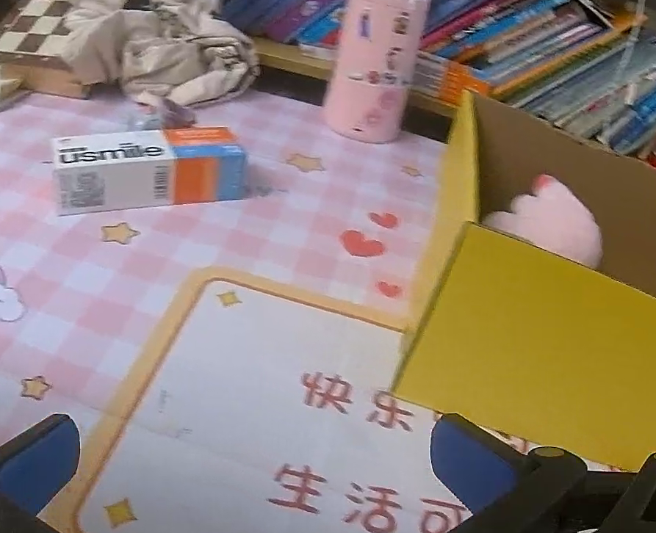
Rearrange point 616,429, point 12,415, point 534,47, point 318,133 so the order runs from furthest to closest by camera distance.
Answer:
1. point 534,47
2. point 318,133
3. point 616,429
4. point 12,415

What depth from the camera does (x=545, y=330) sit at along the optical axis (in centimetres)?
24.7

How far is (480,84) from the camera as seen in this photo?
1.992ft

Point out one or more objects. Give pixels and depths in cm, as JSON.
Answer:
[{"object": "pink plush toy", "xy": [554, 225], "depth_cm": 35.2}]

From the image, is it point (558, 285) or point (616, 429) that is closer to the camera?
point (558, 285)

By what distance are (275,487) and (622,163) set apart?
351 mm

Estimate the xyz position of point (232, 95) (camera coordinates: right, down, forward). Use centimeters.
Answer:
(-10.2, -19.0, 58.3)

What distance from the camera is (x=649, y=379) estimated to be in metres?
0.246

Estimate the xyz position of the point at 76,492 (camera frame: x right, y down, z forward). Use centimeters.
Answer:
(-10.8, 9.9, 20.7)

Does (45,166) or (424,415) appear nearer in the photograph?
(424,415)

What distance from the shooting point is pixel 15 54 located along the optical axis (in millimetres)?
486

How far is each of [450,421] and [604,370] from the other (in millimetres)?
168

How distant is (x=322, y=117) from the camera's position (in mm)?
584

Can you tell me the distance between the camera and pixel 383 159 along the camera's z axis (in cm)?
53.7

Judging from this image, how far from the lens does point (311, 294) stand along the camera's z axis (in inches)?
13.84

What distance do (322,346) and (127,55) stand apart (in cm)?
38.1

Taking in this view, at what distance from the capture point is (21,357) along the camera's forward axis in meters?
0.254

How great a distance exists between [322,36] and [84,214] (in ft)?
1.388
